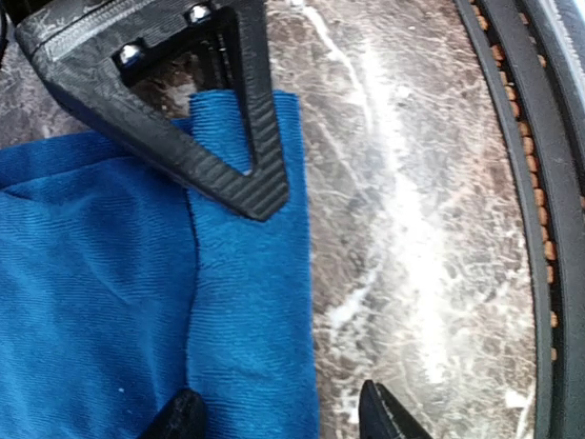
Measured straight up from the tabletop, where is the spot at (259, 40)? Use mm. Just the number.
47
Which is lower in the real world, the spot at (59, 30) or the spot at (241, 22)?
spot at (241, 22)
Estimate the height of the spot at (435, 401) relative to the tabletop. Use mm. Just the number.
0
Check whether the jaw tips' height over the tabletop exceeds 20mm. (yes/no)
Yes
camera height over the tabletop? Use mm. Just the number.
136
